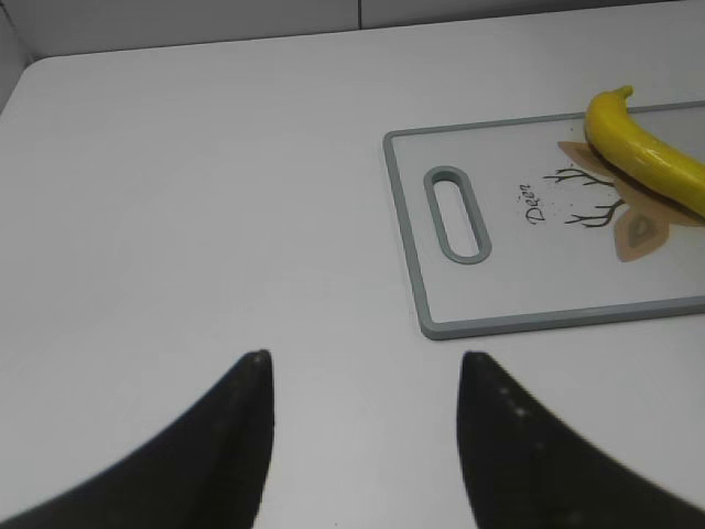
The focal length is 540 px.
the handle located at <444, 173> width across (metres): 0.04
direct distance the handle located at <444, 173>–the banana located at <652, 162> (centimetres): 16
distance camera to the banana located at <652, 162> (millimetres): 435
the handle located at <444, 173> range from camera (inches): 19
